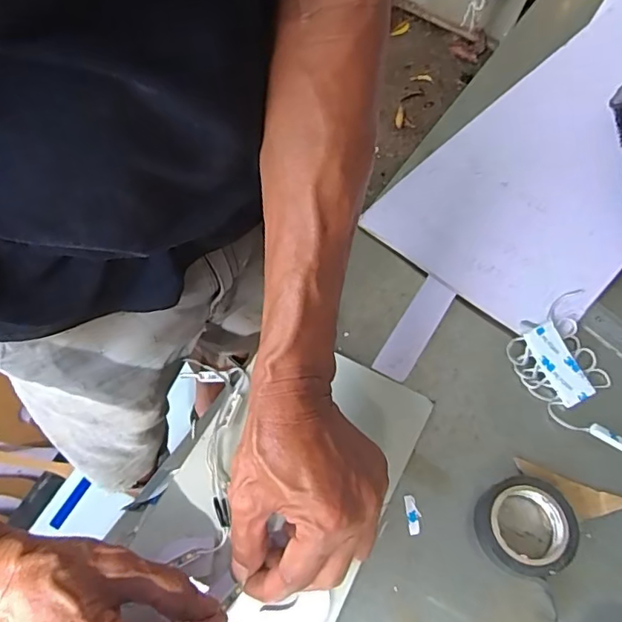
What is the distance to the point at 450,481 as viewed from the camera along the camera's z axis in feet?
1.231

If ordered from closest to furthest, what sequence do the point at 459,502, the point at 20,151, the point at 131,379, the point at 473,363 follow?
the point at 20,151 < the point at 459,502 < the point at 473,363 < the point at 131,379

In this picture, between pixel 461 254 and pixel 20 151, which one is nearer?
pixel 20 151

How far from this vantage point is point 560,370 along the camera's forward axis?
40.6 cm

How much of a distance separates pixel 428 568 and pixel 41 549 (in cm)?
23.4

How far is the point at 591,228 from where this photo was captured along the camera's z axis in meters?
0.481

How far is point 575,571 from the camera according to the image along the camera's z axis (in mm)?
346

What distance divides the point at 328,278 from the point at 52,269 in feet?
0.652

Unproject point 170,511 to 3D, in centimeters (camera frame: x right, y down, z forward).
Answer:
(-9.5, 13.6, 35.9)

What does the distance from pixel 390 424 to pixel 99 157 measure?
0.260 metres

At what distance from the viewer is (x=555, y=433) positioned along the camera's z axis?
1.288 feet

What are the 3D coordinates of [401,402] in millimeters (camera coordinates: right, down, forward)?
(68, 69, 400)

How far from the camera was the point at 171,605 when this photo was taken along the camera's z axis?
11.61 inches

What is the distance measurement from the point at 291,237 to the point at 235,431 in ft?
0.510

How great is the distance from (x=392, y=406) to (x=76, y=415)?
1.086 feet

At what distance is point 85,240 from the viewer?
12.54 inches

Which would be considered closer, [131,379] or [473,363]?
[473,363]

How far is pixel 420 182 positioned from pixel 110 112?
0.317 m

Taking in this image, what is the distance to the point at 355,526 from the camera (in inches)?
11.53

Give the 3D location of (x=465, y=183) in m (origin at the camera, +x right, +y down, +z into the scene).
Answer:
(0.147, -0.122, 0.511)

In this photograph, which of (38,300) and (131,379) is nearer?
(38,300)

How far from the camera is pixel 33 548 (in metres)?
0.283

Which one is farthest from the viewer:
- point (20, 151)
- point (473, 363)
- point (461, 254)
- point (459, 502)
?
point (461, 254)
